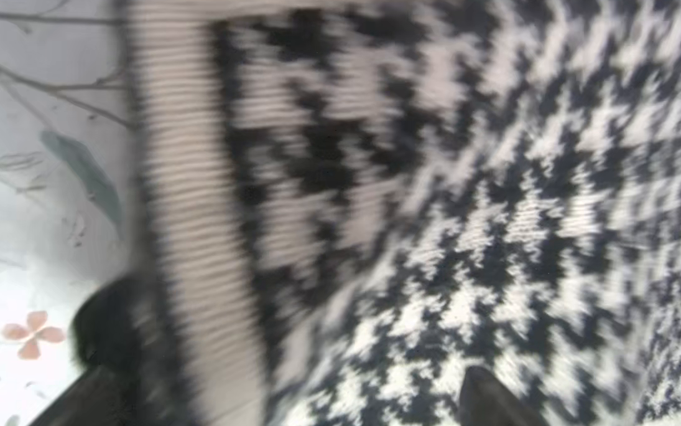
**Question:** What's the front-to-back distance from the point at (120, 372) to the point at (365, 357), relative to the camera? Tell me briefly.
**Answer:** Close to 5.7 cm.

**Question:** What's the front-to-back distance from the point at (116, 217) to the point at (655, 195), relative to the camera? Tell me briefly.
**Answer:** Close to 7.7 cm.

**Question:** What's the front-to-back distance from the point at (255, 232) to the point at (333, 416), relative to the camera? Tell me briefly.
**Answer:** Close to 3.9 cm.

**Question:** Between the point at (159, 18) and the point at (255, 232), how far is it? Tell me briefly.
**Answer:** My estimate is 5.8 cm.

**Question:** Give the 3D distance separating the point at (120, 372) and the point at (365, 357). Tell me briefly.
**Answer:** Roughly 8.2 cm in a straight line.

